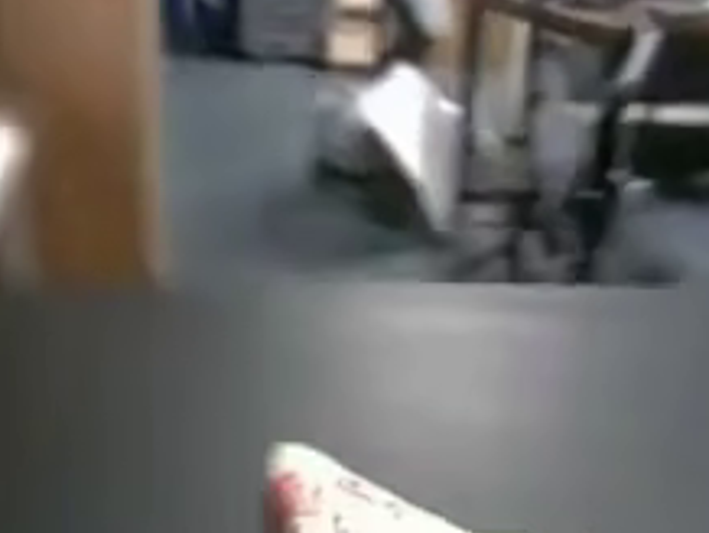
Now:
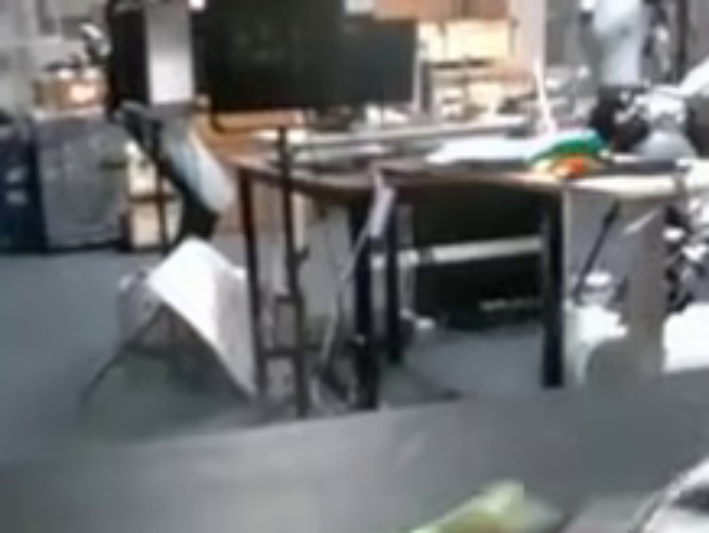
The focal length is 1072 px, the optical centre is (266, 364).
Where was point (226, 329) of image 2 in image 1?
[428, 164]
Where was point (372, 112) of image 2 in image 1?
out of view
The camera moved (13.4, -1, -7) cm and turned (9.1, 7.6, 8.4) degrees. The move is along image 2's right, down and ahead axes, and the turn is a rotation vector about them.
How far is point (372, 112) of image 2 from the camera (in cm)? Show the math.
In image 1: out of view, so can't triangulate
Depth by eye ≈ 422.5 cm
